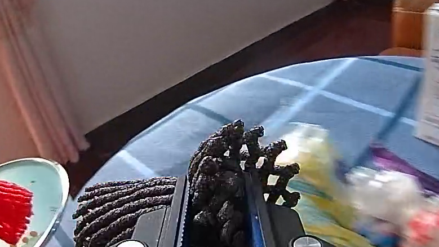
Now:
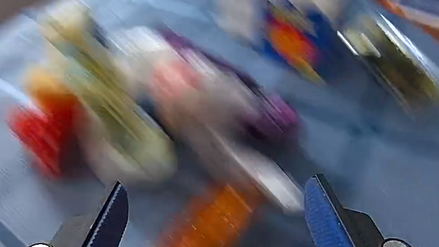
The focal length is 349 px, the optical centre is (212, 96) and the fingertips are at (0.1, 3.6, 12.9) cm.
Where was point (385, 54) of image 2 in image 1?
out of view
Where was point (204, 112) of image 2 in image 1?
out of view
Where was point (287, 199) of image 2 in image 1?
out of view
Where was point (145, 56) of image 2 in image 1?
[386, 192]
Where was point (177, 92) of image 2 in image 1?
[429, 237]
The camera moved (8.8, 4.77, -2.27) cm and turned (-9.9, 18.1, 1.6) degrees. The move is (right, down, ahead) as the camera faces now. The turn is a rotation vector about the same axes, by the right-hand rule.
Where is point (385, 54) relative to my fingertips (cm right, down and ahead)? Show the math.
Match in image 1: out of view, so can't triangulate
Estimated depth ≈ 31.5 cm
Right of the camera ≈ 17.2 cm
Down from the camera ≈ -4.1 cm
Offset = (right, down, depth) - fingertips = (17.2, -4.1, 31.5) - (0.1, 3.6, 12.9) = (17.1, -7.7, 18.6) cm
Is that point where the fingertips would close? no
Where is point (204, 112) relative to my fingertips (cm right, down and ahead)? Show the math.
Match in image 1: out of view, so can't triangulate
Estimated depth ≈ 21.4 cm
Right of the camera = (x - centre x) × depth / focal length = (204 - 212) × 21.4 / 349 = -0.5 cm
Down from the camera = (y - centre y) × depth / focal length = (112 - 96) × 21.4 / 349 = 1.0 cm
Offset = (right, down, depth) - fingertips = (-0.5, 1.0, 21.4) - (0.1, 3.6, 12.9) = (-0.6, -2.6, 8.5) cm
Is that point where the fingertips would close? no
